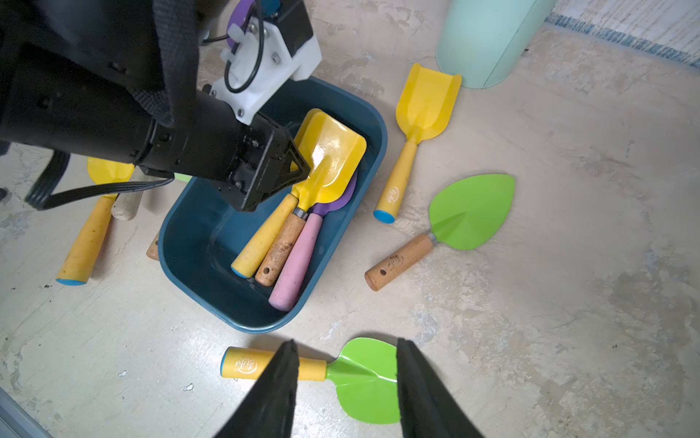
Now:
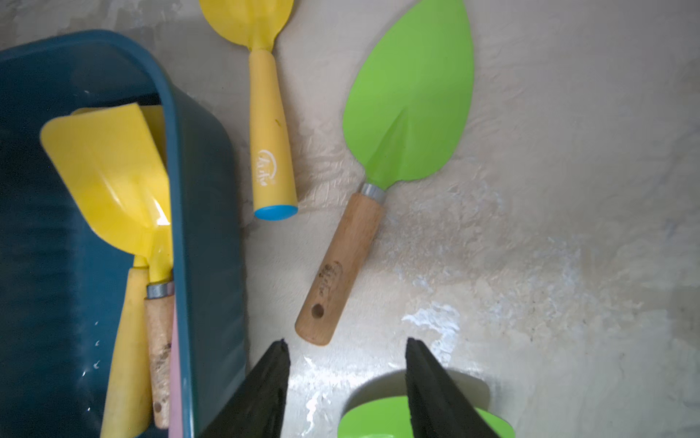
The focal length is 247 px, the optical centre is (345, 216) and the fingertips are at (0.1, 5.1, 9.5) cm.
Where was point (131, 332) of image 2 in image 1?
[275, 225]
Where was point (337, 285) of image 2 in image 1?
[397, 267]
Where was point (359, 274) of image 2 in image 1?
[403, 272]
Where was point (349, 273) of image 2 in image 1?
[404, 266]
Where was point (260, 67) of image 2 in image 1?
[410, 150]
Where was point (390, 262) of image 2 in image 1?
[419, 278]
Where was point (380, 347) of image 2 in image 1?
[390, 317]
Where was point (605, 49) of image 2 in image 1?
[567, 249]
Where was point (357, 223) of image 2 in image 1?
[419, 247]
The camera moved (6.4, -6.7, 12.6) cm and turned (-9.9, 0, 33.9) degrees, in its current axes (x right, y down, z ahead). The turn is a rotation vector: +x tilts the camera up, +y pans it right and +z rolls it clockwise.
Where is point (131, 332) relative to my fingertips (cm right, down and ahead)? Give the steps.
Match in image 1: (275, 225)
Lens distortion: small
Corrected for the turn = (275, 225) rotated by (9.9, 0, -33.9) degrees = (280, 222)
Parallax in x = 280 − 131 = 149 px
Pixels from centre = 280 − 345 = -65 px
Depth = (focal length × move right − pixels from centre × move ahead) ÷ parallax = (247 × 6.4 − (-65) × 12.6) ÷ 149 = (1580.8 − (-819)) ÷ 149 = 2399.8 ÷ 149 = 16.1 cm
Right of the camera ≈ -14.0 cm
Down from the camera ≈ 7.0 cm
From the fingertips = (right, down, depth) − fingertips = (-14.0, 7.0, 16.1) − (0.1, 5.1, 9.5) = (-14.1, 1.9, 6.6) cm
Between the fingers? no
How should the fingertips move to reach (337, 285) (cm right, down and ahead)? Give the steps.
Match in image 1: (397, 267)
Lens distortion: small
Corrected for the turn = (397, 267) rotated by (9.9, 0, -33.9) degrees = (404, 189)
Parallax in y = 189 − 285 = -96 px
Pixels from centre = 189 − 216 = -27 px
Depth = (focal length × move down − pixels from centre × move ahead) ÷ parallax = (247 × (-6.7) − (-27) × 12.6) ÷ (-96) = (-1654.9 − (-340.2)) ÷ (-96) = -1314.7 ÷ (-96) = 13.7 cm
Right of the camera ≈ -0.4 cm
Down from the camera ≈ 3.5 cm
From the fingertips = (right, down, depth) − fingertips = (-0.4, 3.5, 13.7) − (0.1, 5.1, 9.5) = (-0.5, -1.6, 4.2) cm
Between the fingers? no
